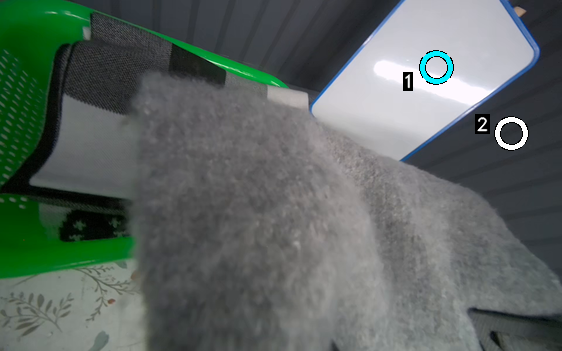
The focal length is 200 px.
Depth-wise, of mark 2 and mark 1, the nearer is mark 1.
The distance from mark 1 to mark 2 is 29 centimeters.
